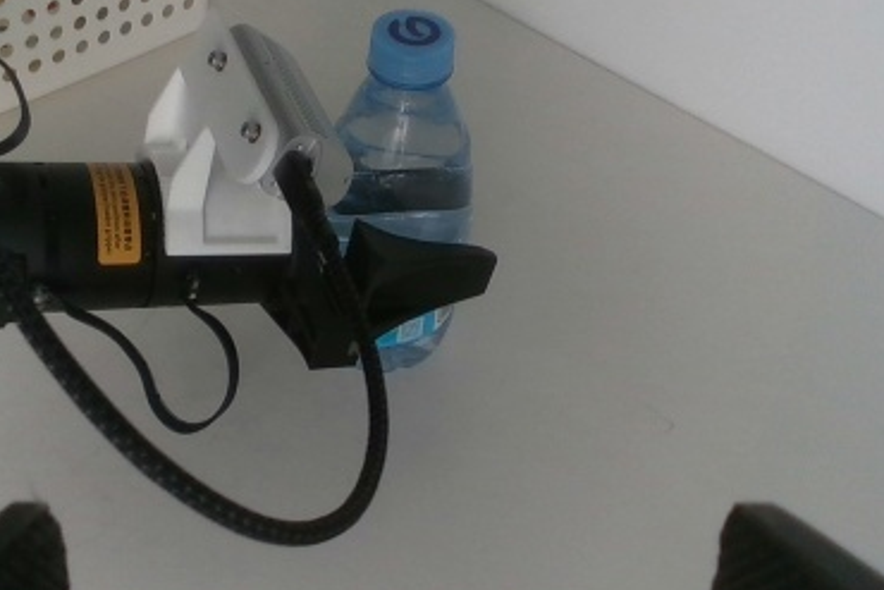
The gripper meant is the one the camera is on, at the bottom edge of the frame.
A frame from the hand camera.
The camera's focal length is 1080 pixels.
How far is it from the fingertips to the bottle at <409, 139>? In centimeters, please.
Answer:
The bottle at <409, 139> is 30.5 centimeters away.
